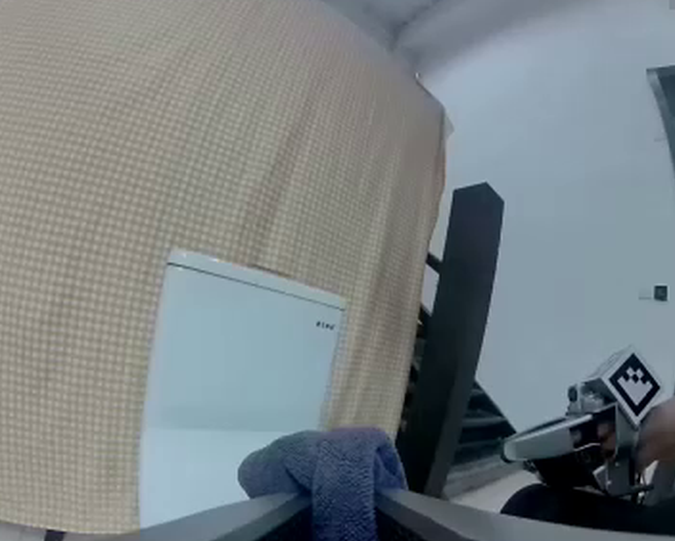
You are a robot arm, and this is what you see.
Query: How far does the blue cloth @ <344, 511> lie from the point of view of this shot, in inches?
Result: The blue cloth @ <344, 511> appears at a camera distance of 3.0 in.
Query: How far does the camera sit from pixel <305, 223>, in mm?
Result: The distance from the camera to pixel <305, 223> is 824 mm.
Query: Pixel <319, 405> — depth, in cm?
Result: Measured from the camera, pixel <319, 405> is 52.2 cm away.
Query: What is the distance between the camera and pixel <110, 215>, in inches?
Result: The estimated depth of pixel <110, 215> from the camera is 22.3 in.
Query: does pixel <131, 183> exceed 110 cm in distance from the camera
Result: No.
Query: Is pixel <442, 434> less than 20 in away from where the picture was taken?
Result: No.
